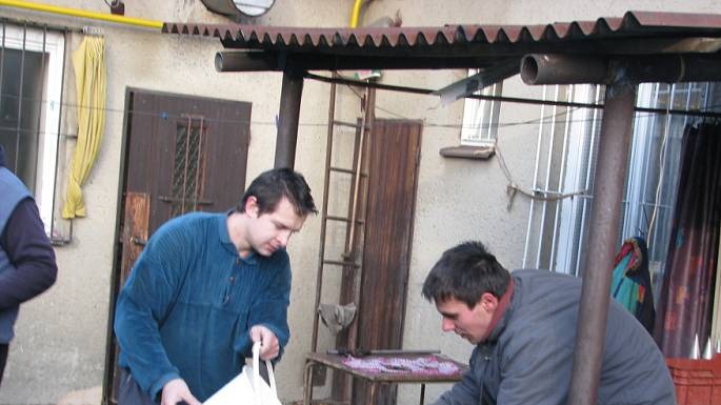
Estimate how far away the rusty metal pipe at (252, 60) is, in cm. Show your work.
Edges: (214, 61), (279, 61)
Physical span: about 29.7 cm
Span in the image = 279 - 214 = 65 px
Focal length: about 1110 px
Distance = focal length * physical span / span in the image = 1110 * 29.7 / 65 = 507.2 cm
